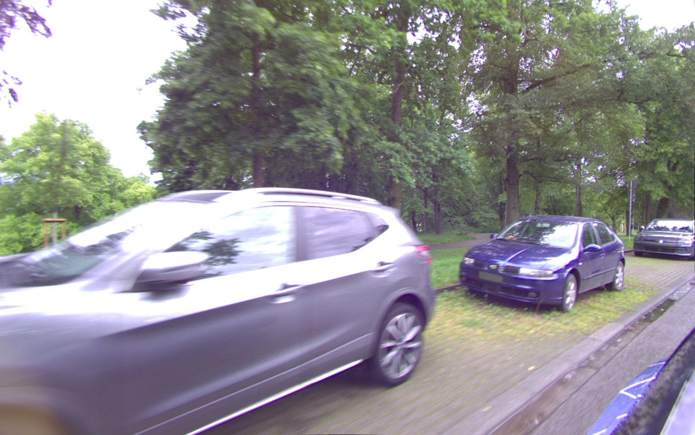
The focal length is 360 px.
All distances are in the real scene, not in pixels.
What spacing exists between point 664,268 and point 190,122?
13.0m

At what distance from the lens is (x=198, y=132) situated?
753 centimetres

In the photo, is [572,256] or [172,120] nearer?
[572,256]

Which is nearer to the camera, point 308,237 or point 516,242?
point 308,237

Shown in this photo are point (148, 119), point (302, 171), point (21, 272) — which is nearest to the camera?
point (21, 272)

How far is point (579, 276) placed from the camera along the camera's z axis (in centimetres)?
572

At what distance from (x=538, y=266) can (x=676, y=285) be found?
4.92 m

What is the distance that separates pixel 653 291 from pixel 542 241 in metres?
2.80

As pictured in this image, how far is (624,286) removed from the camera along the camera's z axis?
711 centimetres

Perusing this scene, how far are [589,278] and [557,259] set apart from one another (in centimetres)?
86

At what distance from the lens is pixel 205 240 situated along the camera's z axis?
6.51 ft

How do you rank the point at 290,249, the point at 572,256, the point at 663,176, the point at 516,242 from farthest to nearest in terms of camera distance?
the point at 663,176 → the point at 516,242 → the point at 572,256 → the point at 290,249

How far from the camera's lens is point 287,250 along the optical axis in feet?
13.1

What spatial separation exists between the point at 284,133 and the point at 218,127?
1.39m

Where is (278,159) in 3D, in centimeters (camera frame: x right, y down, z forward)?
(-206, -164, 1143)

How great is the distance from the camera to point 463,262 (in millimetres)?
6310

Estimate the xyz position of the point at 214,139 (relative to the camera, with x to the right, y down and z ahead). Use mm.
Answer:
(-3293, -1806, 9179)

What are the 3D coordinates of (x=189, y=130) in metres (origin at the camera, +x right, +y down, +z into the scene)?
(-3.24, -1.69, 7.61)

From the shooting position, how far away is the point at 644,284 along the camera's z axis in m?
7.66

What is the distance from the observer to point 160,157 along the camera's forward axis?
8.14m

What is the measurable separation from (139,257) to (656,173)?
3257 cm

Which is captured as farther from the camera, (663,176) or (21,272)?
(663,176)

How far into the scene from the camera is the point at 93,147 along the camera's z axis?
41.7 meters
